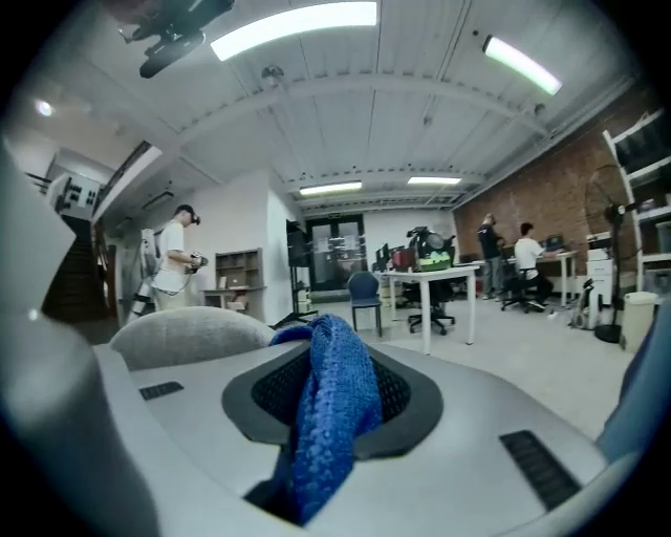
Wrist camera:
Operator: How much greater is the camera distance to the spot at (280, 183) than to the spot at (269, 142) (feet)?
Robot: 3.4
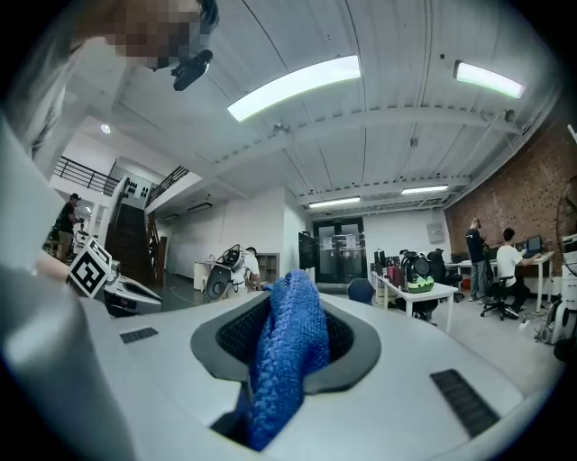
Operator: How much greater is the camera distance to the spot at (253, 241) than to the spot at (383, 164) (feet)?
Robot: 2.8
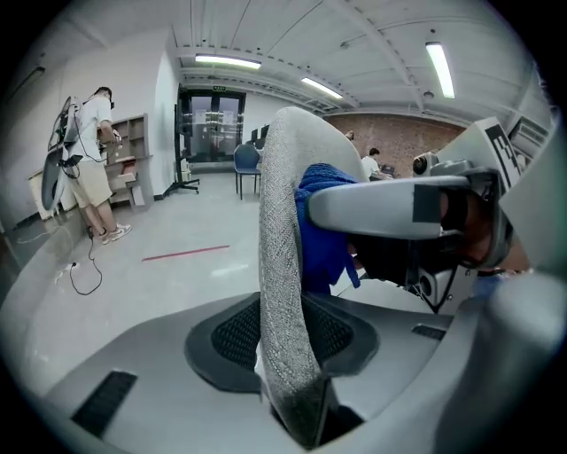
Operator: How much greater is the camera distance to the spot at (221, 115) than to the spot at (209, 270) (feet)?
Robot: 8.2
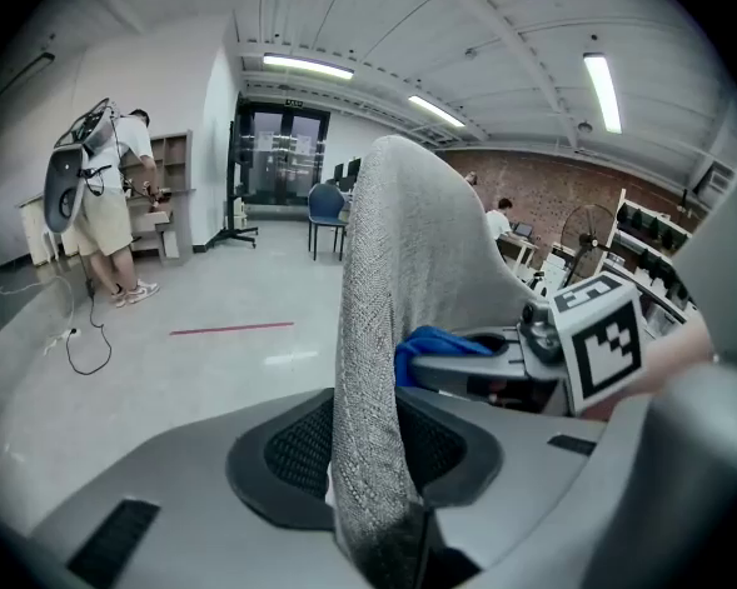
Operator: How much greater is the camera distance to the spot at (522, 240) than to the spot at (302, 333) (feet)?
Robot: 4.8
